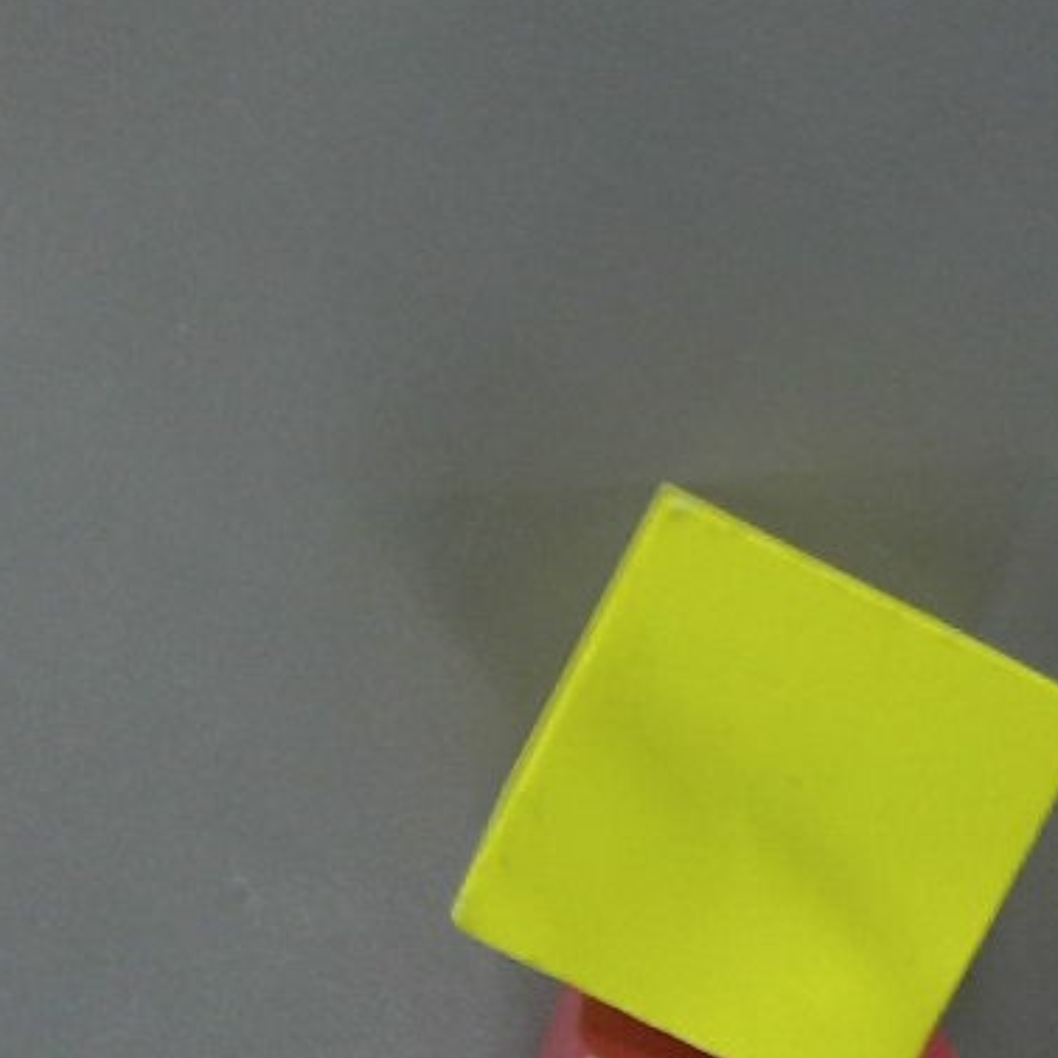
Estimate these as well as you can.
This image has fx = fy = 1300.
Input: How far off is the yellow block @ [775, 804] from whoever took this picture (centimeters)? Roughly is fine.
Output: 13 cm, roughly.
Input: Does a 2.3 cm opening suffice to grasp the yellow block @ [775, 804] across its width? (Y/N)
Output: N
